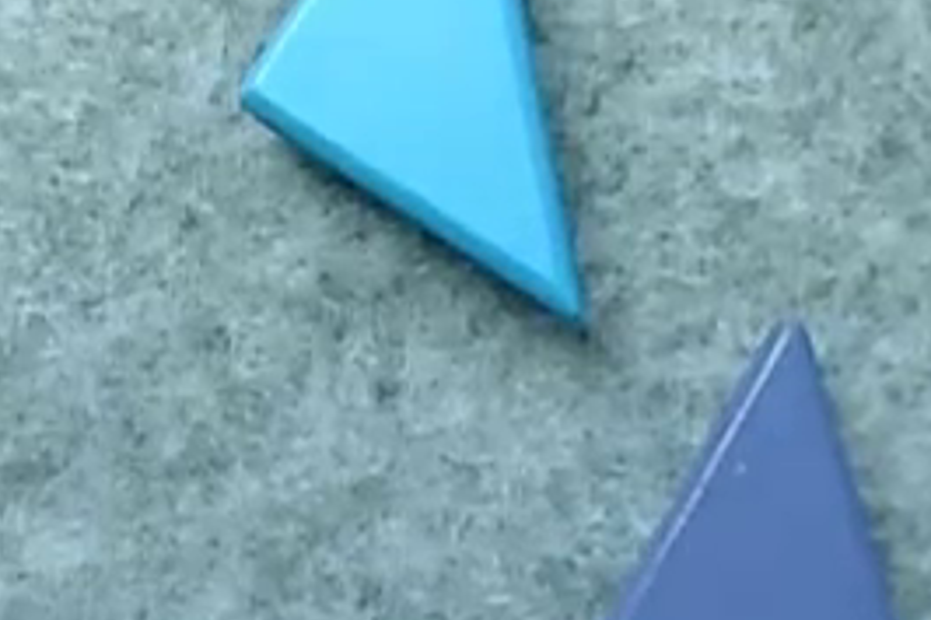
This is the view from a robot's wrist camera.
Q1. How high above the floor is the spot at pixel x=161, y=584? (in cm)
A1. 0.0 cm

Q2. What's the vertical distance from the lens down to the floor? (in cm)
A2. 13.2 cm

